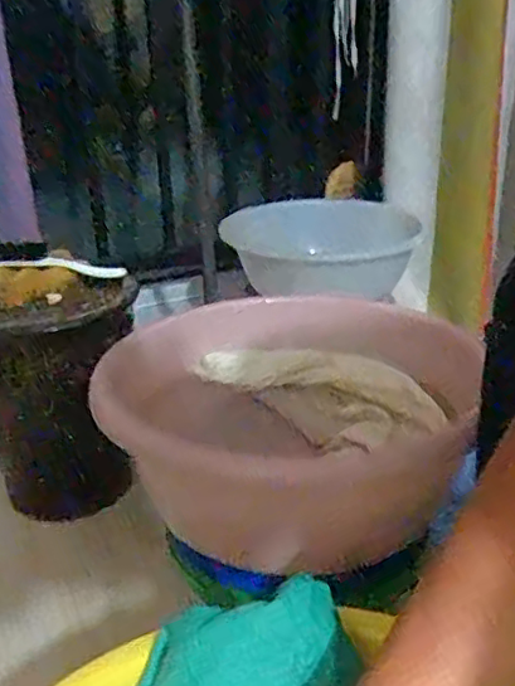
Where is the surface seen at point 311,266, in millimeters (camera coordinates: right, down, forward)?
(82, -115, 1087)

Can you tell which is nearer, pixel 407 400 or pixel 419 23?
pixel 407 400

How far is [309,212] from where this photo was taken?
1.351 m

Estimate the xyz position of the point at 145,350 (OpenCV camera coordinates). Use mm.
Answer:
(-118, 8, 765)

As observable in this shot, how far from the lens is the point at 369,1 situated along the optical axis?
1363 millimetres

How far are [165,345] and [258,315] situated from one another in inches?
4.41

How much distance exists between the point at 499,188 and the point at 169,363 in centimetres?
81.9

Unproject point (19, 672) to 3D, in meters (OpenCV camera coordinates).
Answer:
(-0.266, 0.370, 0.812)

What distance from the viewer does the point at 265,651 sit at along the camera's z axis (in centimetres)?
38.4

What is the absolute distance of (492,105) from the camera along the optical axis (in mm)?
1305

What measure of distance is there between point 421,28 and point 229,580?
103.3cm

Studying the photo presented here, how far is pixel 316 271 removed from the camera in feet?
3.567

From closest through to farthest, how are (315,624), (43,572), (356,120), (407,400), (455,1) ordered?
(315,624) < (407,400) < (43,572) < (455,1) < (356,120)

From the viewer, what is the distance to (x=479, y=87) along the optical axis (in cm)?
127.2

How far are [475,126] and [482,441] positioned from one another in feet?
3.079

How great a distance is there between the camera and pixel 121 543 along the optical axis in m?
0.947

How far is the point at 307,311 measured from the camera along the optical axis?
82.9 centimetres

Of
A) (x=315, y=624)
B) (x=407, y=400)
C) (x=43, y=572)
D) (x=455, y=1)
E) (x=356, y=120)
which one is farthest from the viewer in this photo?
(x=356, y=120)

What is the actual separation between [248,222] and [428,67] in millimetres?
436

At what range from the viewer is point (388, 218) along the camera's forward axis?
1241 mm

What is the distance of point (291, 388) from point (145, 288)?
2.637ft

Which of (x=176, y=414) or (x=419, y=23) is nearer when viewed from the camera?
(x=176, y=414)

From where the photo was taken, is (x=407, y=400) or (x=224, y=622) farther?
(x=407, y=400)
